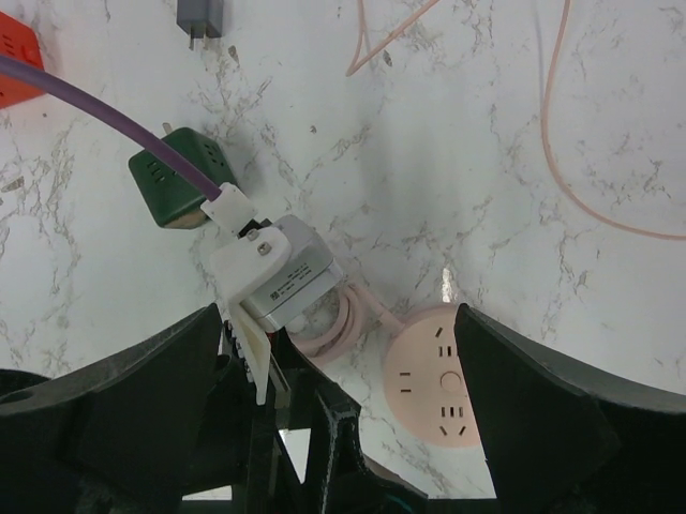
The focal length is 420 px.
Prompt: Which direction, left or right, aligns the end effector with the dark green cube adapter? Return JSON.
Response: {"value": "left"}

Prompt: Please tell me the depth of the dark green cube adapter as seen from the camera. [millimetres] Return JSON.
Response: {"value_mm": 301}

